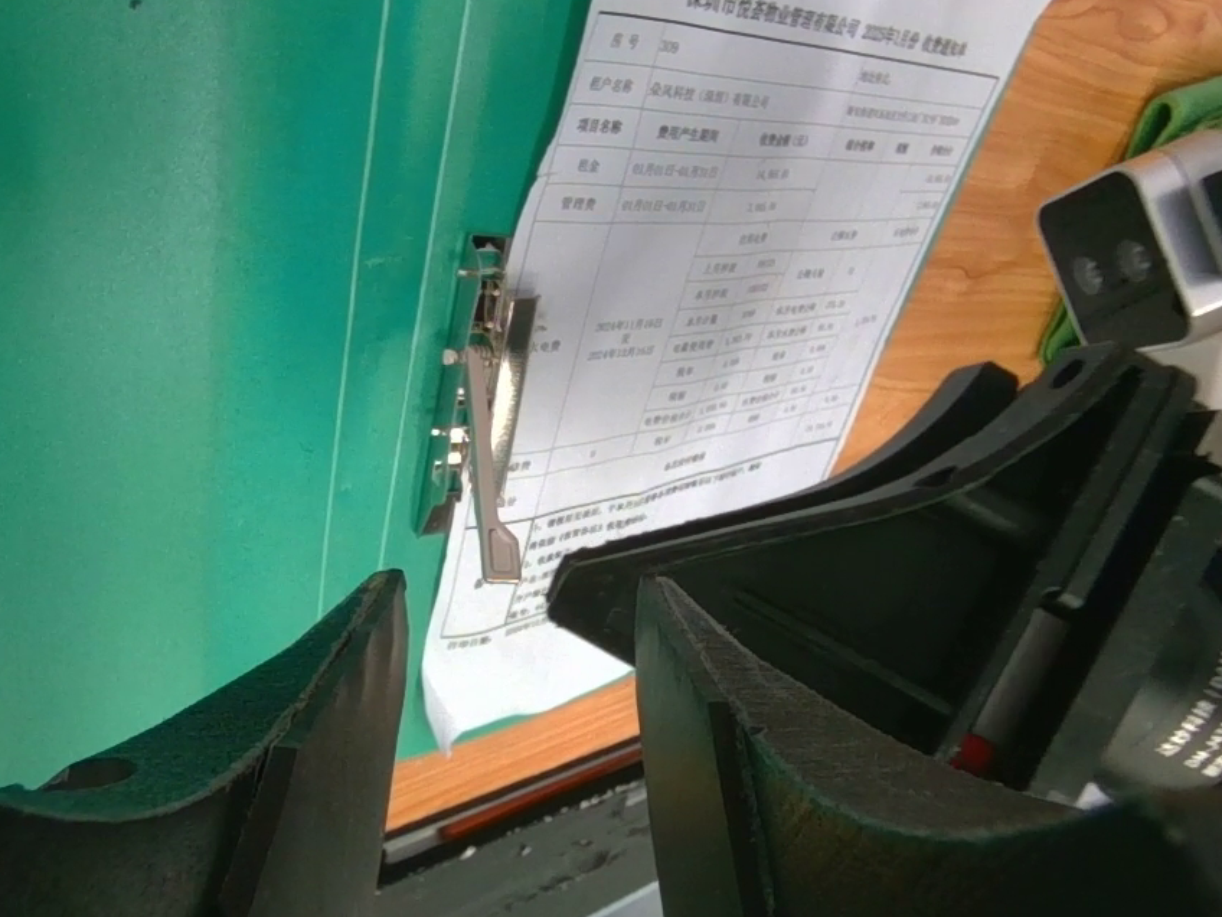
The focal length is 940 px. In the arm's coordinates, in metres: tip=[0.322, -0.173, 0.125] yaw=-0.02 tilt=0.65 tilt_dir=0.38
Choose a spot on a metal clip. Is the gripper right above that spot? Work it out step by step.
Metal clip: at (483, 362)
Spot straight below the gripper: (252, 321)
Offset right in the image ≈ 0.062 m
Offset up in the image ≈ -0.029 m
Image right, in the arm's axes = (cos(yaw), sin(yaw)) = (cos(-0.02), sin(-0.02)) = (1.000, -0.020)
Image up, in the arm's axes = (-sin(yaw), cos(yaw)) = (0.020, 1.000)
Move = offset right × image right + offset up × image up = 0.062 × (1.000, -0.020) + (-0.029) × (0.020, 1.000) = (0.061, -0.030) m
Target = tip + move = (0.322, -0.173) + (0.061, -0.030) = (0.383, -0.203) m
Distance to move = √(0.061² + (-0.030)²) = 0.068 m
Lined up (within 0.02 m)? 0.068 ≥ 0.02, so no
